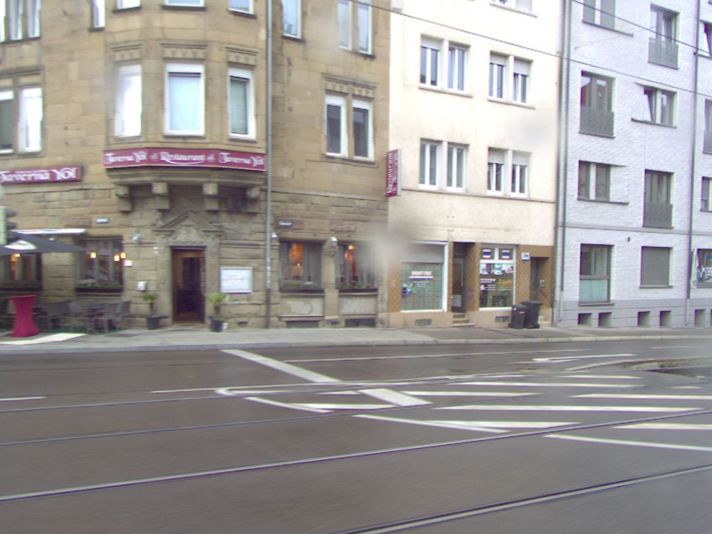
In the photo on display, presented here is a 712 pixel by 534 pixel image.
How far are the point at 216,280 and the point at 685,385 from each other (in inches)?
475

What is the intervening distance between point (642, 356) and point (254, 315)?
415 inches

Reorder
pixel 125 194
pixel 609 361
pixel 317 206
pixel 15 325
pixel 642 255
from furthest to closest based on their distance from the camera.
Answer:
1. pixel 642 255
2. pixel 317 206
3. pixel 125 194
4. pixel 15 325
5. pixel 609 361

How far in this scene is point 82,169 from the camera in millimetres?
17166

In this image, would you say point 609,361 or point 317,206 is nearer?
point 609,361

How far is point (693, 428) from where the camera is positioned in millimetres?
6985

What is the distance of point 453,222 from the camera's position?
22221 mm

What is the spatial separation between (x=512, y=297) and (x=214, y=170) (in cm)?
1360

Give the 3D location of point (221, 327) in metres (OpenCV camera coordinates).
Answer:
(-3.94, 1.70, 16.19)

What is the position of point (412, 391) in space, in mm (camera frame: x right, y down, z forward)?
(798, 1724, 8292)

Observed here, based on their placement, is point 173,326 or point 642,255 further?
point 642,255

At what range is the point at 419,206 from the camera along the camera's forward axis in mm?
21352

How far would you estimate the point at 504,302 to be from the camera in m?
24.0

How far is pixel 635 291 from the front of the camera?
27.9 m

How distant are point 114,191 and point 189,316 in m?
4.44

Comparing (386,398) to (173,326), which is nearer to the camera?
(386,398)

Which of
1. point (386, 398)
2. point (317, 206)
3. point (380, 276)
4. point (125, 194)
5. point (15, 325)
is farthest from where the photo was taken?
point (380, 276)

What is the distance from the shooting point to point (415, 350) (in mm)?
13918

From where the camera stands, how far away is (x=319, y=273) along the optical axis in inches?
762

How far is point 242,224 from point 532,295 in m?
13.6

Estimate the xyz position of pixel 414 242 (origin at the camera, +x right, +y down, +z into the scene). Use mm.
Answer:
(2089, -848, 21412)

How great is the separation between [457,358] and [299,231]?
25.3ft

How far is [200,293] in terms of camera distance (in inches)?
692
